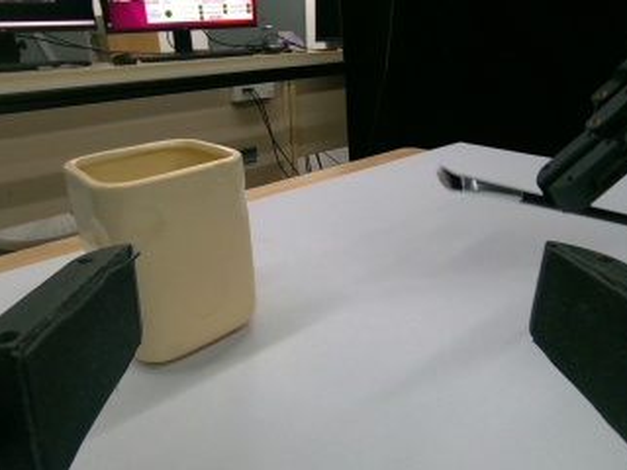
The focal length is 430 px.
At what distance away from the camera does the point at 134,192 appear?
0.193m

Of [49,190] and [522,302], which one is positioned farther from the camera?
[49,190]

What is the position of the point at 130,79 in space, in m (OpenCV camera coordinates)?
(-0.556, -0.472, 1.252)

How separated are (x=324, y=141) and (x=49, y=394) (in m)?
1.956

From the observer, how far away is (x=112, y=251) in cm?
8.3

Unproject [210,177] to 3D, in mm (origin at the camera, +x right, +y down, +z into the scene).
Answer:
(-53, -29, 214)

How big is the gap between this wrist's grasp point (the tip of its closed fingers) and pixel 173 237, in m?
0.124

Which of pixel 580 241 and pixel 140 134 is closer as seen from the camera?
pixel 580 241

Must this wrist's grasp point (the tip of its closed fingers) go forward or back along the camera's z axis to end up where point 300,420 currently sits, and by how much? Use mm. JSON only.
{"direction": "forward", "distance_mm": 90}

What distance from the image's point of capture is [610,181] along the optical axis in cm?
23.7

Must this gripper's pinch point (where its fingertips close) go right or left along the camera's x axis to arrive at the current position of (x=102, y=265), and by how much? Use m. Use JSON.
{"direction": "left", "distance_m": 0.042}

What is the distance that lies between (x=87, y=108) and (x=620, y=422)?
4.832 ft

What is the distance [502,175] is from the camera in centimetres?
54.5

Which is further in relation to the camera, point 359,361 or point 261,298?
point 261,298

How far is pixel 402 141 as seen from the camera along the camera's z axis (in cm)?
169.9

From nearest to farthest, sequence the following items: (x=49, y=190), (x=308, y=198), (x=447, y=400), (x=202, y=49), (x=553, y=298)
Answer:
1. (x=553, y=298)
2. (x=447, y=400)
3. (x=308, y=198)
4. (x=49, y=190)
5. (x=202, y=49)

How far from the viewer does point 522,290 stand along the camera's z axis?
30.3 cm

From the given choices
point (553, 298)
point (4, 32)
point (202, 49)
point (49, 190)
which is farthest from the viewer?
point (202, 49)

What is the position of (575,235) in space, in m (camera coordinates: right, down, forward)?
(0.226, 0.001, 0.380)

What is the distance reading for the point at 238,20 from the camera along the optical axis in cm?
177.6

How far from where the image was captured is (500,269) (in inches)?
13.00

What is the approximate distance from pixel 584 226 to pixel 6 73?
1.466 meters

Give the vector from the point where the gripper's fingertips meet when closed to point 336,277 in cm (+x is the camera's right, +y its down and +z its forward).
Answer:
(1.4, 2.5, 21.3)

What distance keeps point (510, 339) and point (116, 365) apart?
236 millimetres

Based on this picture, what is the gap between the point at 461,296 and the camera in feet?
0.978

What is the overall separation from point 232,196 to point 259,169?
5.257ft

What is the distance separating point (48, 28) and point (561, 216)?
1.716m
